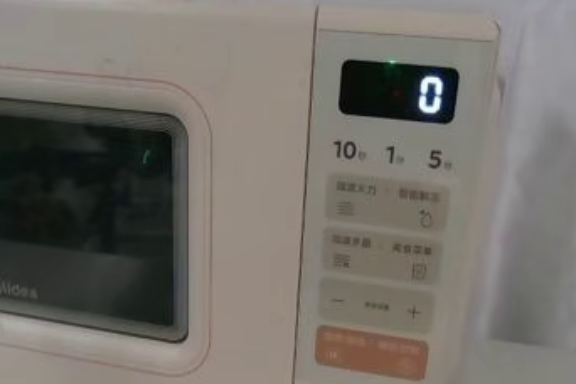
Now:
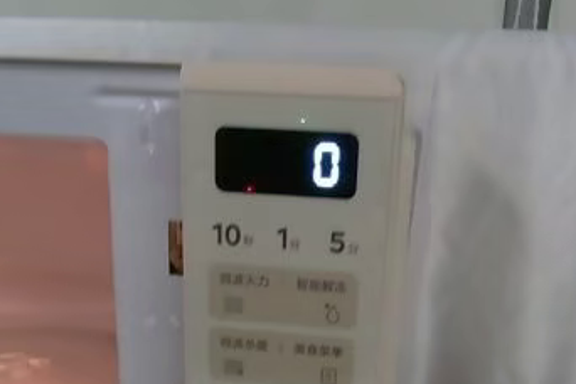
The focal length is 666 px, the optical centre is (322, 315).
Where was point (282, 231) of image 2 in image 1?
[390, 148]
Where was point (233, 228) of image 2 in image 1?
[350, 144]
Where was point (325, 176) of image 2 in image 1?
[429, 104]
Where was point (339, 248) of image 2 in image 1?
[436, 164]
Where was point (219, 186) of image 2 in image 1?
[342, 109]
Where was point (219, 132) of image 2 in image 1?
[345, 64]
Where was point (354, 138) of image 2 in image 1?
[456, 73]
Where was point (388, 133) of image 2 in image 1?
[483, 70]
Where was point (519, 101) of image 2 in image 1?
out of view
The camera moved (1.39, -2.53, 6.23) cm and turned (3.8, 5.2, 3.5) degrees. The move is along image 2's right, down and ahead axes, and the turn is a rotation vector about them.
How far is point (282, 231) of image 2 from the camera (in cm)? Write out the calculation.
In image 1: (390, 148)
Lens distortion: small
Corrected for the turn = (390, 148) rotated by (-3.8, -5.2, -3.5) degrees = (320, 193)
Disparity in x = 320 - 282 = 38 px
Pixels from centre = 320 - 322 = -2 px
Depth = (focal length * move right - pixels from centre * move ahead) / disparity = (666 * 1.39 - (-2) * 6.23) / 38 = (925.74 - (-12.46)) / 38 = 938.2 / 38 = 24.7 cm
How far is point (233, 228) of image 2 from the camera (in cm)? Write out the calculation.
In image 1: (350, 144)
Lens distortion: small
Corrected for the turn = (350, 144) rotated by (-3.8, -5.2, -3.5) degrees = (281, 191)
Disparity in x = 281 - 233 = 48 px
Pixels from centre = 281 - 322 = -41 px
Depth = (focal length * move right - pixels from centre * move ahead) / disparity = (666 * 1.39 - (-41) * 6.23) / 48 = (925.74 - (-255.43)) / 48 = 1181.17 / 48 = 24.6 cm
